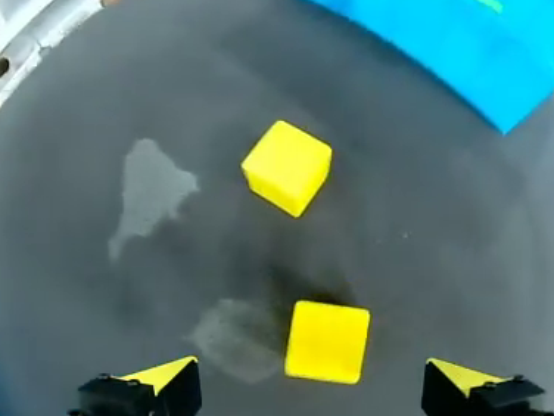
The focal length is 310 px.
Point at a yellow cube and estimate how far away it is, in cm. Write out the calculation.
Pixel: (327, 332)
Edge pixels: (289, 336), (364, 348)
Size in pixels = √((364 - 289)² + (348 - 336)²) = 76 px
Actual size ≈ 3.1 cm
Depth = focal length · actual size / size in pixels = 310 · 3.1 / 76 = 12.6 cm
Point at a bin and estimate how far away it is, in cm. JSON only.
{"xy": [500, 36], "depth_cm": 11.7}
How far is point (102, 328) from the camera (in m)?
0.145
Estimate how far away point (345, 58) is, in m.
0.185
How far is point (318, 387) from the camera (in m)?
0.145
